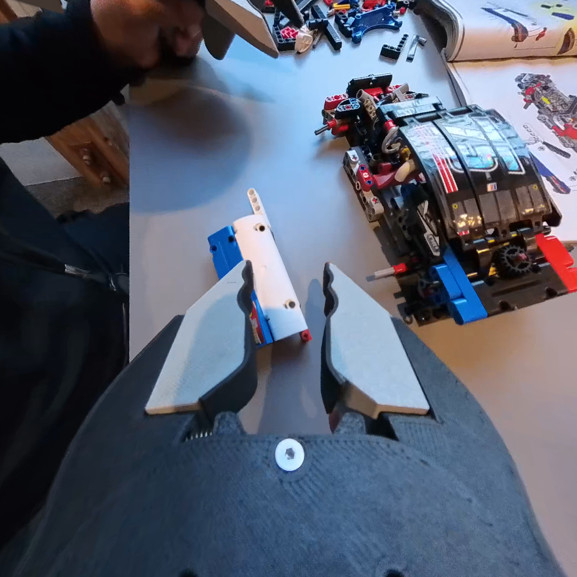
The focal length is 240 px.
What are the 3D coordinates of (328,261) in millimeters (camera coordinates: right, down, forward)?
(34, -23, 205)

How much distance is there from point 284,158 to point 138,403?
0.243 m

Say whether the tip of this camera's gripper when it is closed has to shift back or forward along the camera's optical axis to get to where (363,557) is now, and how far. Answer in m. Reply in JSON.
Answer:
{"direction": "back", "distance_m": 0.115}

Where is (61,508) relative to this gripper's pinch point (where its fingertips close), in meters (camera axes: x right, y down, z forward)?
(-0.042, 0.055, -0.107)

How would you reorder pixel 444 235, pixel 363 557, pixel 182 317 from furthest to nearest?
pixel 444 235 → pixel 182 317 → pixel 363 557

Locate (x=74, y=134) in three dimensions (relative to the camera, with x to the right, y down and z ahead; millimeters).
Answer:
(-732, -526, 826)

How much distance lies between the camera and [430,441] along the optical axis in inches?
2.20

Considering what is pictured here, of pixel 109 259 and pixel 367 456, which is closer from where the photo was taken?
pixel 367 456

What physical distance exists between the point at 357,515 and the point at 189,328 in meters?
0.070

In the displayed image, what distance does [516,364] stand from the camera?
17.8 centimetres

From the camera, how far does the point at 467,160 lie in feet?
0.499

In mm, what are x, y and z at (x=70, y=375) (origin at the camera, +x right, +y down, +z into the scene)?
(-176, 70, 196)

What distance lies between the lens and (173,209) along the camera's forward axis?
219 millimetres

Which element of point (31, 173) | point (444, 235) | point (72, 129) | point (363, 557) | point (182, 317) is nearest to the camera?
point (363, 557)

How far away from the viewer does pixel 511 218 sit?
15.0 centimetres

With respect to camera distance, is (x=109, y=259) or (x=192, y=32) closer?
(x=192, y=32)

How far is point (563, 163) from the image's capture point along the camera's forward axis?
0.241 metres

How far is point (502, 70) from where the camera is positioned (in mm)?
284

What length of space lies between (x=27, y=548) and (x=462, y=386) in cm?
32.6

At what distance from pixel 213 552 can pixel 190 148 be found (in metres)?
0.288

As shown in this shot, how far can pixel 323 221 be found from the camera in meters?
0.218

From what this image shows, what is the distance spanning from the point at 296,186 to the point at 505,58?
32.1 centimetres

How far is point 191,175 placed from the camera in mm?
233

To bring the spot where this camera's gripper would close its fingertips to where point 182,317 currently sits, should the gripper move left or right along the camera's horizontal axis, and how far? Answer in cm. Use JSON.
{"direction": "left", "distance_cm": 4.0}

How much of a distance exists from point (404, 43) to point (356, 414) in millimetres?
424

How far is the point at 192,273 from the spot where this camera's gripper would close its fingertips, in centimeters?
9.1

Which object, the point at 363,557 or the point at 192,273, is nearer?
the point at 363,557
